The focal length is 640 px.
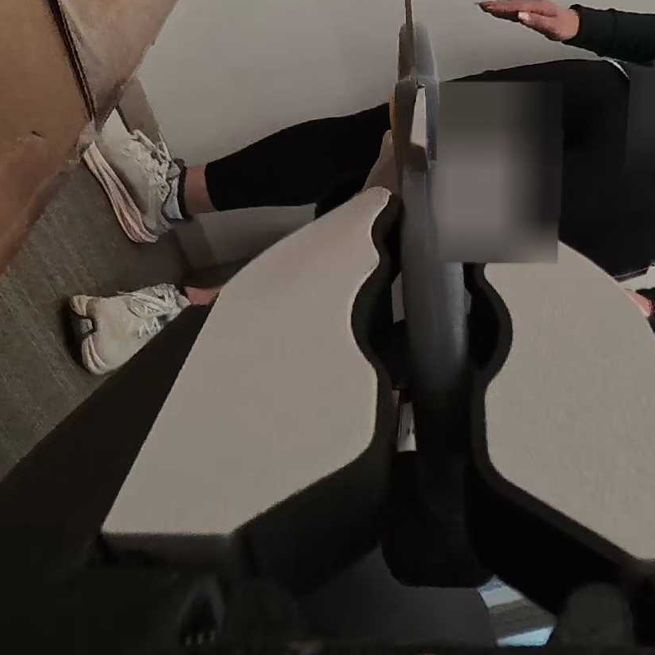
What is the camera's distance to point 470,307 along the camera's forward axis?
102 mm

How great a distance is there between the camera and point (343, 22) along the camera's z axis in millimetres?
1220

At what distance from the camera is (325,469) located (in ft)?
0.240

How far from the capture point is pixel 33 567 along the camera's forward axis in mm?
69

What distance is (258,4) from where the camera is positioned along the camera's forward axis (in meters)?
1.209

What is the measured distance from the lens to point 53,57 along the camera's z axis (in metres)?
0.265

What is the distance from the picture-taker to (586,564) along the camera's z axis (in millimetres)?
63

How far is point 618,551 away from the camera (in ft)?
0.204
